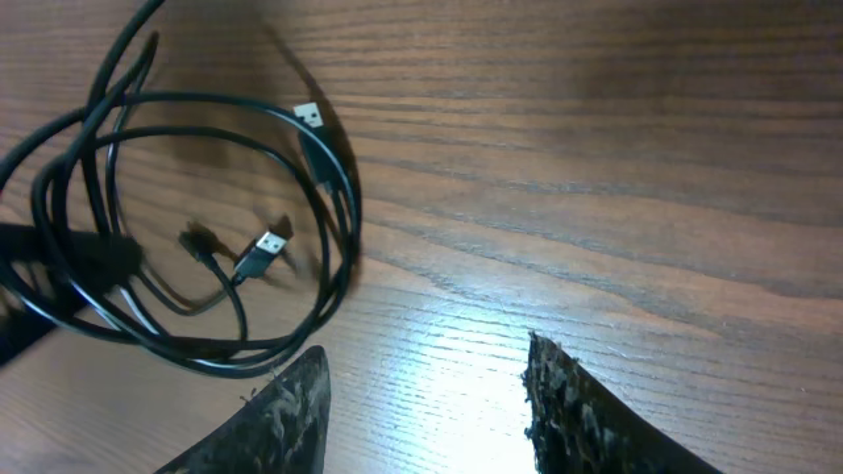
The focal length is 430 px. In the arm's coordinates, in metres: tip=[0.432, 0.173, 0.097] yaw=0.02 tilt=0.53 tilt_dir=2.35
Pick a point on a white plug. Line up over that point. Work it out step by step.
White plug: at (306, 111)
Going straight down, the gripper lands at: (505, 301)
Gap right in the picture: about -0.100 m
Gap up in the picture: about 0.090 m
Picture right, in the arm's axes = (cos(yaw), sin(yaw)) = (cos(0.02), sin(0.02)) = (1.000, 0.020)
Picture up, in the arm's axes = (-sin(yaw), cos(yaw)) = (-0.020, 1.000)
Move = gap right * picture right + gap up * picture up = -0.100 * (1.000, 0.020) + 0.090 * (-0.020, 1.000) = (-0.102, 0.088) m
Goal = tip + move = (0.432, 0.173) + (-0.102, 0.088) = (0.330, 0.261) m
Length of the move = sqrt((-0.102)^2 + 0.088^2) = 0.135 m
Lined up before moving (within 0.02 m)? 0.135 >= 0.02, so no
